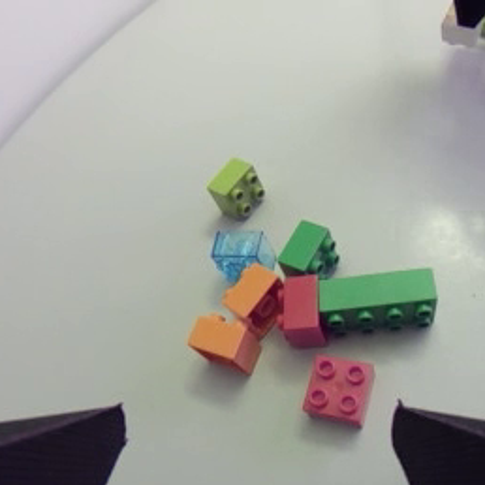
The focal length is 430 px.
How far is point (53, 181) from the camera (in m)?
0.420
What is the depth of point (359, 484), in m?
0.208
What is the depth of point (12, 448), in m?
0.063
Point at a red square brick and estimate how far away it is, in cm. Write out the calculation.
Location: (343, 391)
Edge pixels: (331, 420), (345, 359)
Span in pixels = √((345 - 331)² + (420 - 359)²) = 63 px
Actual span ≈ 3.2 cm
Distance from the camera = focal length × actual span / span in pixels = 430 × 3.2 / 63 = 21.8 cm
